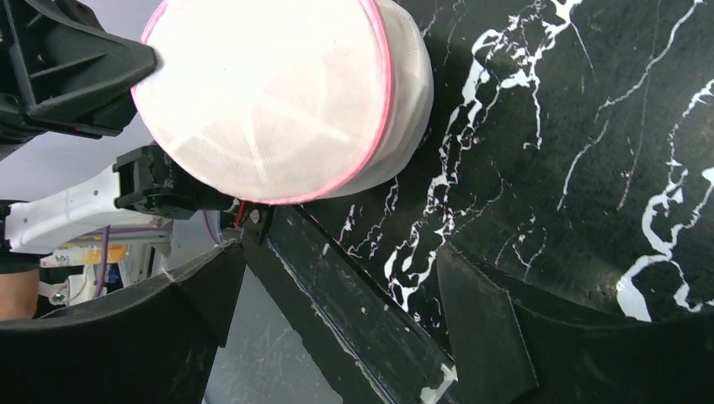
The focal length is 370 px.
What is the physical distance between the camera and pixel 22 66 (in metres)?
0.221

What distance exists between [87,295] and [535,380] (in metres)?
1.463

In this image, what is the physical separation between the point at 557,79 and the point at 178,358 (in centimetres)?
23.4

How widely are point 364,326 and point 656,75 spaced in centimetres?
27.4

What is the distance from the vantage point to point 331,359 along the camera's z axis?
1.198ft

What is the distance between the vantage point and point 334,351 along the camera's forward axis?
1.184 feet

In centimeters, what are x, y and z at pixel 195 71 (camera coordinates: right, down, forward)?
(-9.5, -7.9, 21.3)

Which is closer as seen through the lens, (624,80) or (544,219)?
(624,80)

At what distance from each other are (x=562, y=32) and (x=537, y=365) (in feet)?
0.704

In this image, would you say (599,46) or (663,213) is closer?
(663,213)

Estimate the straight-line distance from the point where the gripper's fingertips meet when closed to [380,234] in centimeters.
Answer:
17.3

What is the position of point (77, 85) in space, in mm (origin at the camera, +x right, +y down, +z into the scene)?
(-179, -77, 230)

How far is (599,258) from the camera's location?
0.197 meters

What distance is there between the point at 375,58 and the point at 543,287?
16.5cm

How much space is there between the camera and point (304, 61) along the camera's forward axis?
7.77 inches

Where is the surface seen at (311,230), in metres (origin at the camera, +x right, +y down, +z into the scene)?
(-0.051, 0.027, 0.402)

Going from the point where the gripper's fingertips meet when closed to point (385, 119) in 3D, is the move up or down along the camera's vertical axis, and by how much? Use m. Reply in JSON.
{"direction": "up", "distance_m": 0.064}

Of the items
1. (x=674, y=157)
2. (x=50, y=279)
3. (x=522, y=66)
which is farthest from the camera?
(x=50, y=279)

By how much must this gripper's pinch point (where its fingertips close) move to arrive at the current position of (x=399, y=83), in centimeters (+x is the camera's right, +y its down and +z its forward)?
(3.1, -8.6, 5.5)

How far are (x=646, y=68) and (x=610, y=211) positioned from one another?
7.5cm

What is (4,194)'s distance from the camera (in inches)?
23.88

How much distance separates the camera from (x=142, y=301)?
0.082 metres

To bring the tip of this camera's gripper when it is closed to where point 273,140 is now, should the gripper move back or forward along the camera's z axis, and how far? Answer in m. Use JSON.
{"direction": "forward", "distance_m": 0.064}

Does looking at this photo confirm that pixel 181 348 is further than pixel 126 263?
No

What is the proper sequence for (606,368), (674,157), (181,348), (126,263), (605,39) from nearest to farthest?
1. (606,368)
2. (181,348)
3. (674,157)
4. (605,39)
5. (126,263)

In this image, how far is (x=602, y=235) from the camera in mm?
196

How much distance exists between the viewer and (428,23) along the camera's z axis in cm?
28.5
